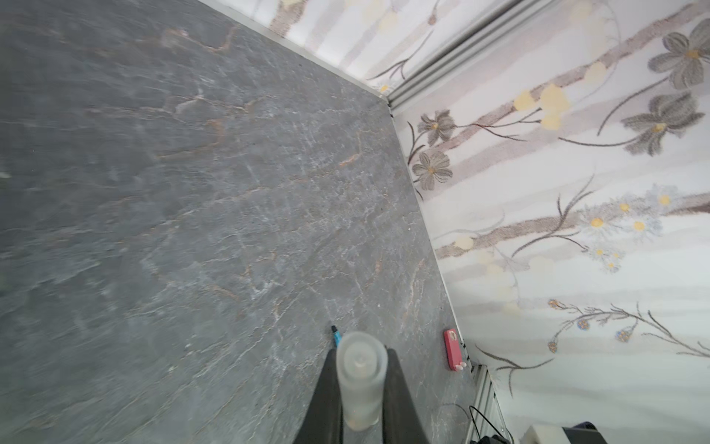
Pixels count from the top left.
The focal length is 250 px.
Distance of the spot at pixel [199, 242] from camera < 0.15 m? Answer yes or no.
No.
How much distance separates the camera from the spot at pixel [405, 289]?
About 0.456 m.
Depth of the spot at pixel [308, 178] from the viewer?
About 0.337 m.
